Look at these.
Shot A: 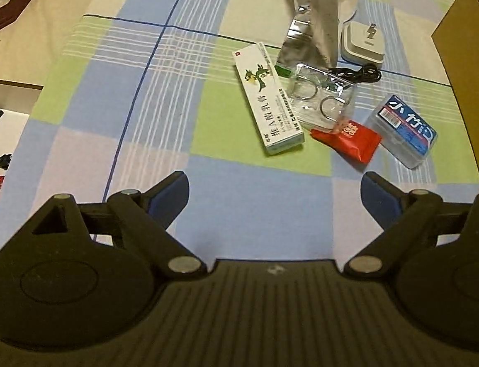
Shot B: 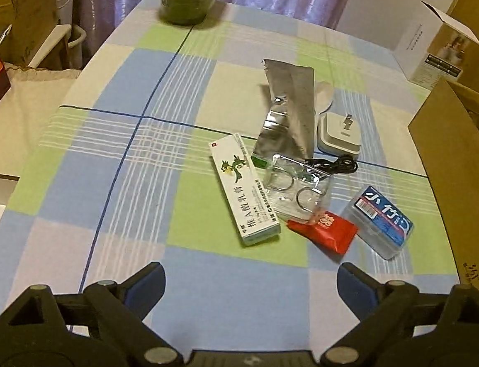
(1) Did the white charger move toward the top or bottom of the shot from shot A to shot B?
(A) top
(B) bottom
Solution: (B)
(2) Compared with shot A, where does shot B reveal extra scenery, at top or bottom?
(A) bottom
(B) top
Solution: (B)
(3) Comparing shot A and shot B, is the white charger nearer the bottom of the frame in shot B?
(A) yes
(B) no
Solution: (A)
